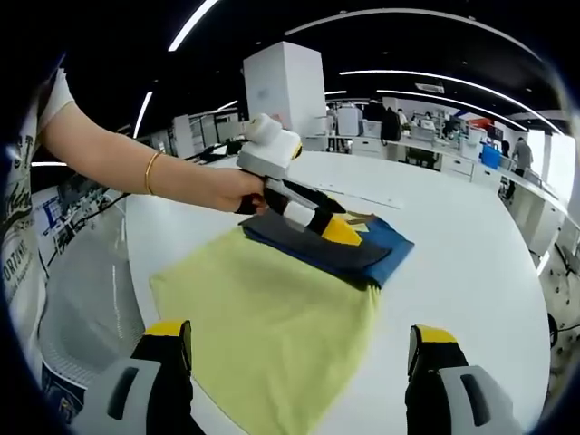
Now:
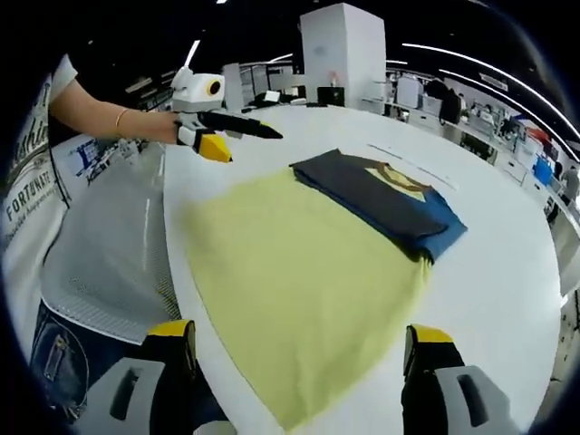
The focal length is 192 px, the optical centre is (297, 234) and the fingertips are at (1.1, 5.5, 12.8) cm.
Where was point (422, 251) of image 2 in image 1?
[369, 280]
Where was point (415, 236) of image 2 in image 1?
[360, 268]
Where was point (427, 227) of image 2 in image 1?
[371, 256]
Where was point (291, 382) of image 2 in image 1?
[270, 415]
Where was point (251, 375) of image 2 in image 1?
[236, 414]
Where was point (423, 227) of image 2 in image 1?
[368, 256]
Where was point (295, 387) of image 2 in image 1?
[275, 419]
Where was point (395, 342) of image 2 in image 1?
[358, 368]
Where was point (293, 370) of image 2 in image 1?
[269, 405]
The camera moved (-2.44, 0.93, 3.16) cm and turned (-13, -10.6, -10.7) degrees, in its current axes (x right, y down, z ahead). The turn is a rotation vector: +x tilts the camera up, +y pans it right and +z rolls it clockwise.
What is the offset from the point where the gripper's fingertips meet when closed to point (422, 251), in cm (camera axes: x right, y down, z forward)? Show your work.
In image 1: (369, 280)
Lens distortion: too large to triangulate
Depth ≈ 20.9 cm
Right of the camera ≈ 16.2 cm
Down from the camera ≈ 2.2 cm
Offset = (right, down, depth) - fingertips = (16.2, 2.2, 20.9) - (1.1, 5.5, 12.8) = (15.1, -3.3, 8.1) cm
Between the fingers? no
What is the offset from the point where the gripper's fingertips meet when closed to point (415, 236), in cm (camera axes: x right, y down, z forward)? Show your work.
In image 1: (360, 268)
Lens distortion: too large to triangulate
Depth ≈ 22.8 cm
Right of the camera ≈ 16.2 cm
Down from the camera ≈ 0.4 cm
Offset = (right, down, depth) - fingertips = (16.2, 0.4, 22.8) - (1.1, 5.5, 12.8) = (15.1, -5.1, 10.0) cm
Between the fingers? no
